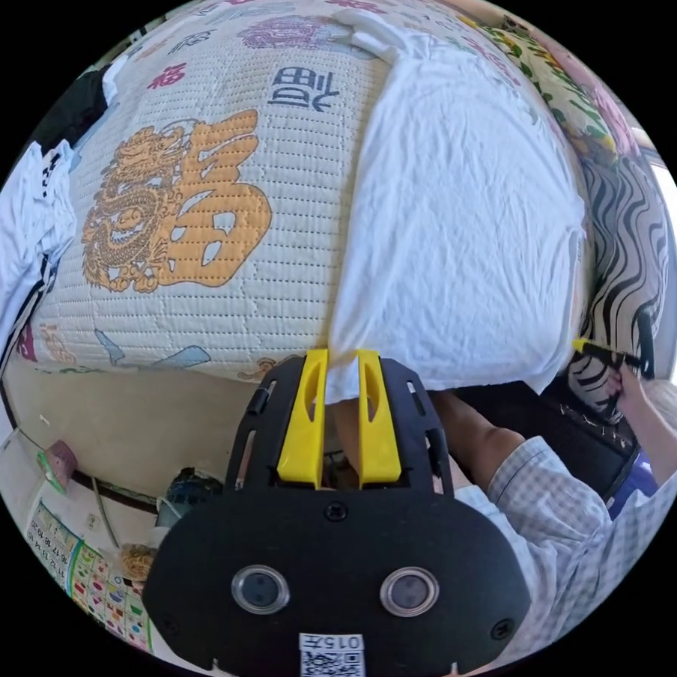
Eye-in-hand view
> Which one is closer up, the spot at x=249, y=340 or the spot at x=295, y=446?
For the spot at x=249, y=340 versus the spot at x=295, y=446, closer to the camera is the spot at x=295, y=446.
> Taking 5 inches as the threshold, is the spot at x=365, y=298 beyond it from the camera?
yes
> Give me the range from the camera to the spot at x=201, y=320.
Looking through the camera, the spot at x=201, y=320 is about 5.6 inches away.
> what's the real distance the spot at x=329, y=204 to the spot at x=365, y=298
The direct distance between the spot at x=329, y=204 and the spot at x=365, y=298 works out to 3.3 inches.
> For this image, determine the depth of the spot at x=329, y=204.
The spot at x=329, y=204 lies at roughly 6.0 inches from the camera.
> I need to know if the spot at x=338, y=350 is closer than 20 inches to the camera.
yes
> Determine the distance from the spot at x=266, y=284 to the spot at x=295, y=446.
Measured in 3D, the distance from the spot at x=266, y=284 to the spot at x=295, y=446 is 4.7 inches.
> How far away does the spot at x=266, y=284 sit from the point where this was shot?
From where the picture was taken, the spot at x=266, y=284 is about 5.9 inches away.
